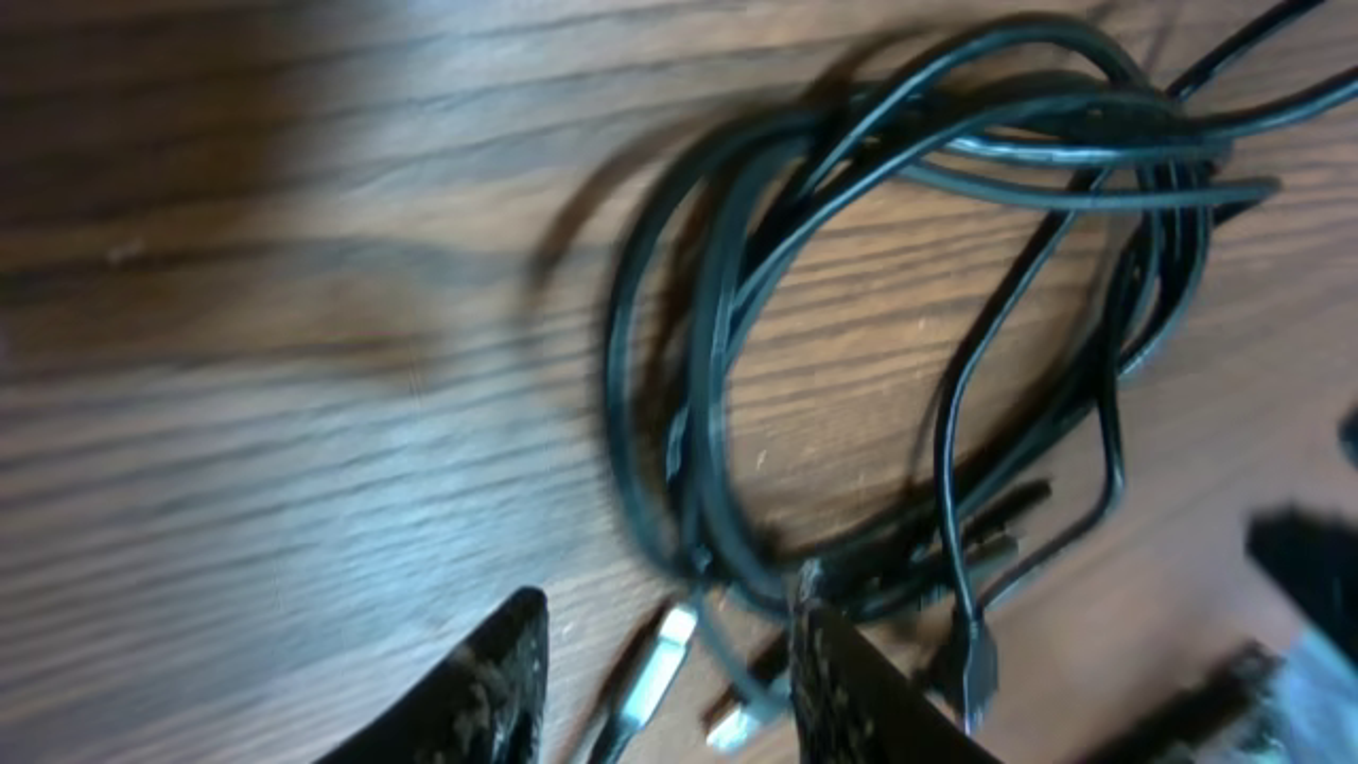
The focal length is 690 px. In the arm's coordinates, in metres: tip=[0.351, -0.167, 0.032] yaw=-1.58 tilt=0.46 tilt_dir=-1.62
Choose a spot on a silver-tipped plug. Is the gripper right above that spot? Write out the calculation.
Silver-tipped plug: pixel (663, 650)
Spot straight below the gripper: (573, 466)
Error right in the picture: about 0.019 m
Error up in the picture: about -0.058 m
Picture right, in the arm's axes = (cos(yaw), sin(yaw)) = (cos(-1.58), sin(-1.58)) = (-0.009, -1.000)
Picture up, in the arm's axes = (-sin(yaw), cos(yaw)) = (1.000, -0.009)
Move = error right * picture right + error up * picture up = 0.019 * (-0.009, -1.000) + (-0.058) * (1.000, -0.009) = (-0.058, -0.018) m
Target = tip + move = (0.351, -0.167) + (-0.058, -0.018) = (0.293, -0.185) m
Length of the move = sqrt((-0.058)^2 + (-0.018)^2) = 0.061 m
Lined up (within 0.02 m)? 0.061 >= 0.02, so no
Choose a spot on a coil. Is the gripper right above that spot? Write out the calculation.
Coil: pixel (703, 383)
Spot straight below the gripper: (573, 466)
Error right in the picture: about 0.024 m
Error up in the picture: about 0.015 m
Picture right, in the arm's axes = (cos(yaw), sin(yaw)) = (cos(-1.58), sin(-1.58)) = (-0.009, -1.000)
Picture up, in the arm's axes = (-sin(yaw), cos(yaw)) = (1.000, -0.009)
Move = error right * picture right + error up * picture up = 0.024 * (-0.009, -1.000) + 0.015 * (1.000, -0.009) = (0.015, -0.024) m
Target = tip + move = (0.351, -0.167) + (0.015, -0.024) = (0.366, -0.191) m
Length of the move = sqrt(0.015^2 + (-0.024)^2) = 0.028 m
Lined up (within 0.02 m)? 0.028 >= 0.02, so no
